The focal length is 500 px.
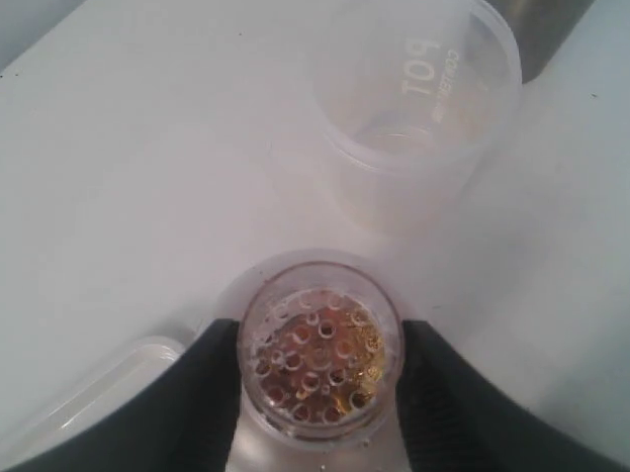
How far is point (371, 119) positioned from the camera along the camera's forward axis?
34.9cm

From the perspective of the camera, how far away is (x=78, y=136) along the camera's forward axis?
391 millimetres

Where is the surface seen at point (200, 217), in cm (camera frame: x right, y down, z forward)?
(-8.3, -1.3, 35.9)

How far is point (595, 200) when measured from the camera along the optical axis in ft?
1.093

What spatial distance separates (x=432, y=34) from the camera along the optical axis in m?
0.265

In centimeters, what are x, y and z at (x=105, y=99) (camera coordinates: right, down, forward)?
(-16.9, -11.1, 40.1)

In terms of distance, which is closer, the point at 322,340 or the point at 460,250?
the point at 322,340

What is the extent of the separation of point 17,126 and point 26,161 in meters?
0.035

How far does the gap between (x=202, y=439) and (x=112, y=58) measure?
1.326 ft

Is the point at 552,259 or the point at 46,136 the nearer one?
the point at 552,259

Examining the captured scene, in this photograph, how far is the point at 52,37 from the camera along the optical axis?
427 mm

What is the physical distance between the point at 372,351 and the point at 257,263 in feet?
0.802

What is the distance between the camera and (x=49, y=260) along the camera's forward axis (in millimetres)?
361

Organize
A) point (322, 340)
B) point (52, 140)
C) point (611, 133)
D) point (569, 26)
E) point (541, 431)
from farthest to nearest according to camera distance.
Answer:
point (52, 140), point (611, 133), point (569, 26), point (322, 340), point (541, 431)

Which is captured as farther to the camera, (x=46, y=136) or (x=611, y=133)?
(x=46, y=136)

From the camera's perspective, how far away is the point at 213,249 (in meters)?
0.351

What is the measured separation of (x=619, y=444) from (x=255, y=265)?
0.242 meters

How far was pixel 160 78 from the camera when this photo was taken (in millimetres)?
402

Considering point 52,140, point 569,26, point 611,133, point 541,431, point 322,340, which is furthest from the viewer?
point 52,140

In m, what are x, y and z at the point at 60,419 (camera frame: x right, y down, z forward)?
(-0.161, 0.116, 0.322)

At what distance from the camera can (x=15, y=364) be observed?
0.341 m

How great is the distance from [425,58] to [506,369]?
19.2 cm

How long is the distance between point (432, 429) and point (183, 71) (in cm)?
37.6
